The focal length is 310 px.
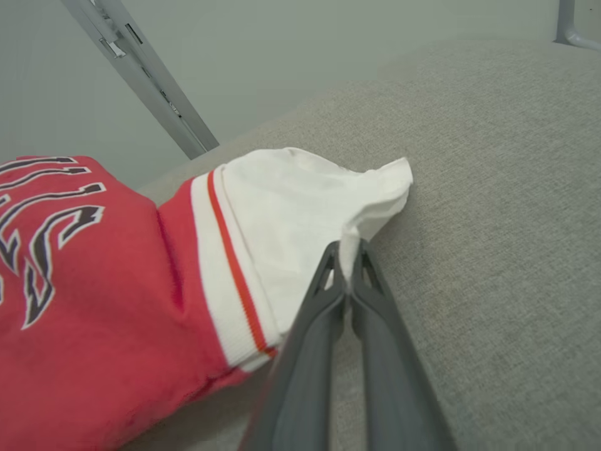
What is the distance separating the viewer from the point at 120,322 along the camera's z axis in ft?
0.401

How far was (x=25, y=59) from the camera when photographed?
50.5cm

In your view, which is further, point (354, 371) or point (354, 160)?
point (354, 160)

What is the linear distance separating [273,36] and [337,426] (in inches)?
24.03

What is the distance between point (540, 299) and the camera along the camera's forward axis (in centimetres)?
11.3

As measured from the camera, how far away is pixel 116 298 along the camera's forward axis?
122mm

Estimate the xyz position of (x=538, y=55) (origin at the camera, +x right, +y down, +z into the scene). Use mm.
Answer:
(204, -147, 237)

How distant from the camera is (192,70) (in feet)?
1.841

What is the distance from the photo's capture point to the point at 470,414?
0.101 metres

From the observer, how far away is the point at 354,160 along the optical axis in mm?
222

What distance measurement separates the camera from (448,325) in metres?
0.121

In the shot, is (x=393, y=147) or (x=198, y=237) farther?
(x=393, y=147)

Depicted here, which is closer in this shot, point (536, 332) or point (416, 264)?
point (536, 332)

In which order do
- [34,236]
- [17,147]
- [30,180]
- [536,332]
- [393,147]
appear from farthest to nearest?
[17,147], [393,147], [30,180], [34,236], [536,332]

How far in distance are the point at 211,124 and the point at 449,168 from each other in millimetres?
534

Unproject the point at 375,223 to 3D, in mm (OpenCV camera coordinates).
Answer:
(37, -1, 145)

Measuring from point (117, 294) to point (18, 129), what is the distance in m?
0.622

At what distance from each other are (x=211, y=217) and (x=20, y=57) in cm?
58.7

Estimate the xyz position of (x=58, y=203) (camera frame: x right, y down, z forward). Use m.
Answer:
(-0.107, -0.010, 0.147)

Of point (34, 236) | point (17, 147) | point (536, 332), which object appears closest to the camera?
point (536, 332)

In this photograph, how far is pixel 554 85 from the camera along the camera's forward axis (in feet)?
0.649

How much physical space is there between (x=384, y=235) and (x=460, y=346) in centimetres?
6.7

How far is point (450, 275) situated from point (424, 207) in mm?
46
